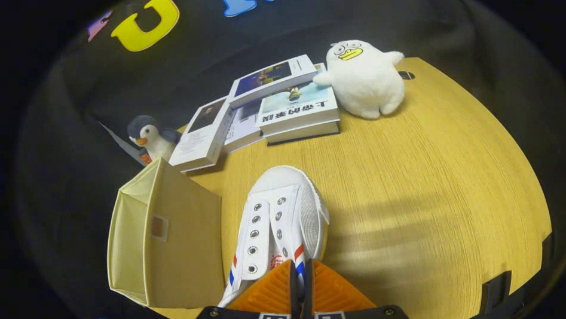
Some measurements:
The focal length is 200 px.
Q: If I'm looking through this camera, how far away is the spot at [169, 306]?
a: 10.1 inches
b: 5.8 inches
A: b
Q: I'd like to know which is nearer the camera: the spot at [431, 104] or the spot at [357, 197].
a: the spot at [431, 104]
b: the spot at [357, 197]
A: b
Q: How much distance separates the camera from the spot at [142, 189]?
a: 13.4 inches
b: 8.9 inches
A: a
Q: distance from camera to the spot at [219, 218]?
a: 25.5 inches
b: 14.9 inches
c: 43.6 inches
d: 74.6 inches
A: b
Q: Depth check: is the spot at [343, 289] in front of the spot at [430, 130] from the camera's point of view?
a: No
b: Yes
A: b
Q: need distance the spot at [219, 218] to the spot at [343, 289]
a: 6.4 inches
b: 13.5 inches
c: 28.8 inches
A: b
Q: What distance is there between the spot at [169, 306] and the spot at [431, 104]?
a: 54.2 inches
b: 25.0 inches
A: b
